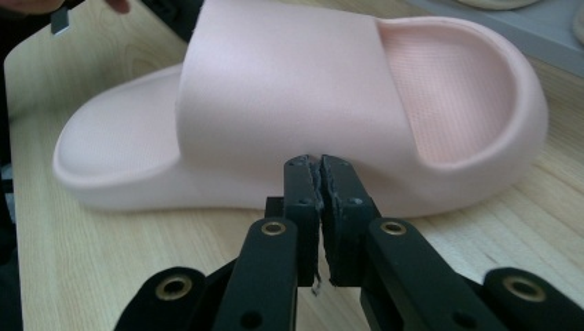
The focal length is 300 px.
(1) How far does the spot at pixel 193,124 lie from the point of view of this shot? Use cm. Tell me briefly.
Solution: Roughly 9.8 centimeters.
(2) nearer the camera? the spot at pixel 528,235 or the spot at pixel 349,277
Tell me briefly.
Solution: The spot at pixel 349,277, I think.
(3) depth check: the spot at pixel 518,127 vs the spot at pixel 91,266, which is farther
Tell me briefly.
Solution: The spot at pixel 91,266, it's more distant.
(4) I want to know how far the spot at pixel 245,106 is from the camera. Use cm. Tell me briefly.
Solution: Close to 9.3 centimeters.
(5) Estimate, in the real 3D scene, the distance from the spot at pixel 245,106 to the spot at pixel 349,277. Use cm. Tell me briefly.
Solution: Looks like 5.8 centimeters.
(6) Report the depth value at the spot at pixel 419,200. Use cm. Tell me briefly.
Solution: It's roughly 10.9 centimeters from the lens.
